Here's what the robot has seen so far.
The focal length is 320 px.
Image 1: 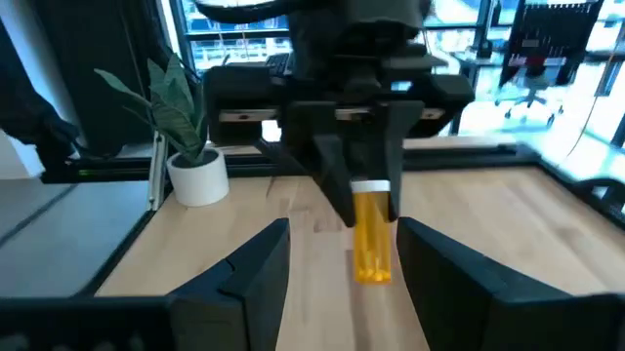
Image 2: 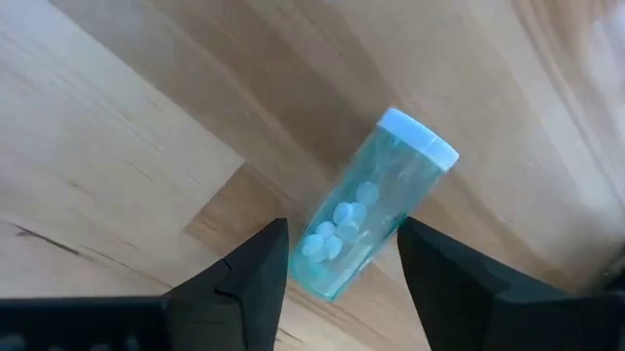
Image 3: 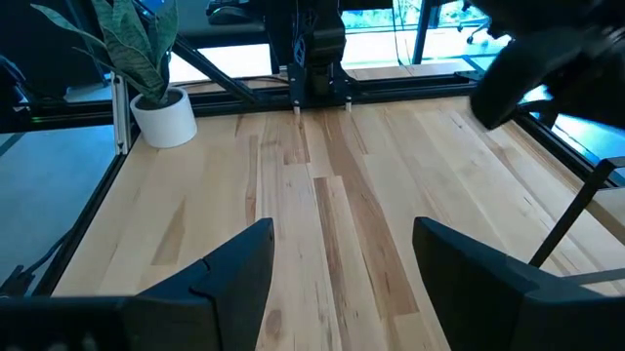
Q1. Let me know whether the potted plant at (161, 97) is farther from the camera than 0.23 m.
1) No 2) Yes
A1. 2

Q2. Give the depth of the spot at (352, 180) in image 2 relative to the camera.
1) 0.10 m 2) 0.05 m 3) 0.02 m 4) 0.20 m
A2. 1

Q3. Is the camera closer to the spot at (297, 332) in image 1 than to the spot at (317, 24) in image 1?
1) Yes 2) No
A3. 2

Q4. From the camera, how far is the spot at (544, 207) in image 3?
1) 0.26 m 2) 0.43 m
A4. 2

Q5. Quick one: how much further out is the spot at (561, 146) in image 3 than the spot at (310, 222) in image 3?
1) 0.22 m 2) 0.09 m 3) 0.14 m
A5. 2

